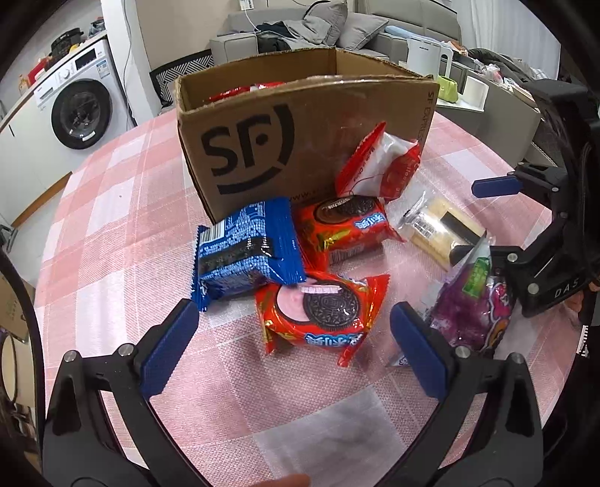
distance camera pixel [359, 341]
11.1 centimeters
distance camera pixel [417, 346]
7.4 centimeters
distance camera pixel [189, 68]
142.1 centimeters
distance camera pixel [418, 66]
68.1 centimeters
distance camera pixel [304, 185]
17.0 centimeters
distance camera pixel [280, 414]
10.9 centimeters
